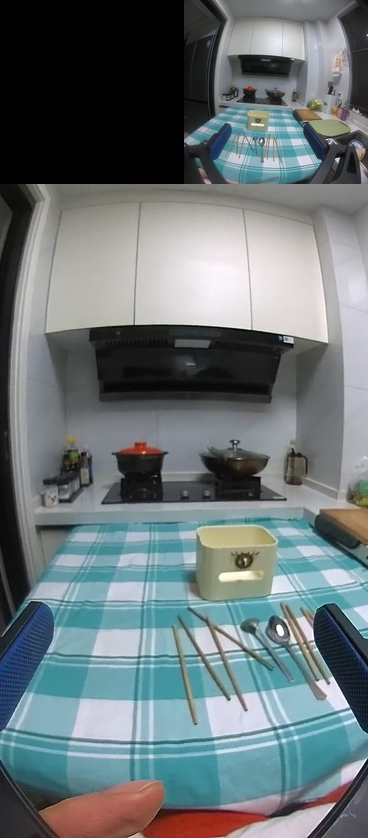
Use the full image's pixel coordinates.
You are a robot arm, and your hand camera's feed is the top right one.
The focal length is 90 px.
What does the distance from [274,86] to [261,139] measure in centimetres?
126.2

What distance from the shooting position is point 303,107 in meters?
1.20

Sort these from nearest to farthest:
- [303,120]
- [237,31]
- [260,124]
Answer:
[260,124] → [303,120] → [237,31]

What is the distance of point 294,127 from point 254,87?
1.16 meters

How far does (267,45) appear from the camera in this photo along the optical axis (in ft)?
3.98

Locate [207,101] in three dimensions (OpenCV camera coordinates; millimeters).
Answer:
(-963, 119, 955)

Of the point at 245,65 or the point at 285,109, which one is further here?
the point at 245,65

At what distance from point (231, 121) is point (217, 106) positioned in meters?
0.54

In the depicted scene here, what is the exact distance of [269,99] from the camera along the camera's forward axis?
1525mm

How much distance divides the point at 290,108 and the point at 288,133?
0.55 metres

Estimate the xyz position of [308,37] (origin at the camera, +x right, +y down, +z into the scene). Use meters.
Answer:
(0.558, -0.902, 1.151)

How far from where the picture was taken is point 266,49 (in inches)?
47.92

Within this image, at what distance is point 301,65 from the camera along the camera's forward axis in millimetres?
1464

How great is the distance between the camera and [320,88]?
1145mm

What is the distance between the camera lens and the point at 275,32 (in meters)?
1.20

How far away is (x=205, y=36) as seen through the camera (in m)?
0.85

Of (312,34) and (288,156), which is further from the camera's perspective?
(312,34)
